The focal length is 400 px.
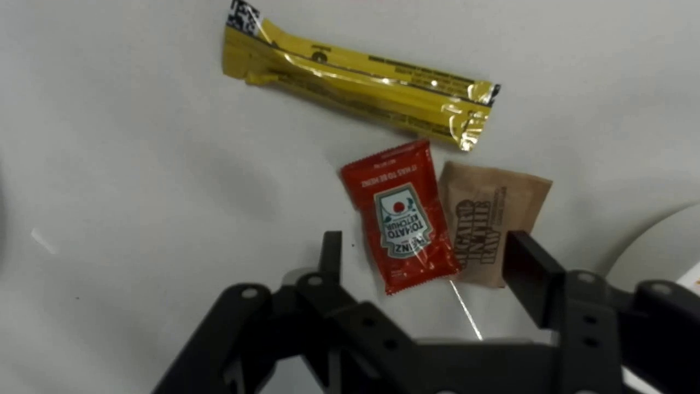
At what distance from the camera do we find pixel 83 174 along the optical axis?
0.166 meters

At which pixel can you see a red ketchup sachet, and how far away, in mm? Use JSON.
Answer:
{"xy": [402, 219], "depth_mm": 174}

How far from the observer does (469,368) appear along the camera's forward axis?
0.284 feet

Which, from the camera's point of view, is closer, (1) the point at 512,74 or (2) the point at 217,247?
(1) the point at 512,74

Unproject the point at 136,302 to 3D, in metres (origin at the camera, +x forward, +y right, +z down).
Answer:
(0.194, -0.105, 0.050)

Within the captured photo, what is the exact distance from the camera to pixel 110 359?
8.14 inches

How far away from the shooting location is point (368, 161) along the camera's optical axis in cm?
16.8

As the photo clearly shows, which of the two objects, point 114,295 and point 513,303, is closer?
point 114,295

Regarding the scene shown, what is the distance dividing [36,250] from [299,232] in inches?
4.58

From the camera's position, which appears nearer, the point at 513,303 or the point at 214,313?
the point at 214,313

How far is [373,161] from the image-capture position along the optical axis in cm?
16.8

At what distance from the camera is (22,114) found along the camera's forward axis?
0.154 meters

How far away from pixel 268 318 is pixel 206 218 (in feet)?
0.275

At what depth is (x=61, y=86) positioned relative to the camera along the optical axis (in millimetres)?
151

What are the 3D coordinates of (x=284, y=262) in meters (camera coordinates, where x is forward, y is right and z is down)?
(0.191, -0.033, 0.030)

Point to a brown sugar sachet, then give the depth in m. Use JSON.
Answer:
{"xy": [487, 219], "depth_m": 0.188}

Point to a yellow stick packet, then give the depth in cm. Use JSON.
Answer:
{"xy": [361, 82], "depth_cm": 14.9}

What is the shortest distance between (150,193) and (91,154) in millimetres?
26

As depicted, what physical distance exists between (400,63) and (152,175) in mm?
111

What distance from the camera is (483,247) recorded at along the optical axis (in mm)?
193
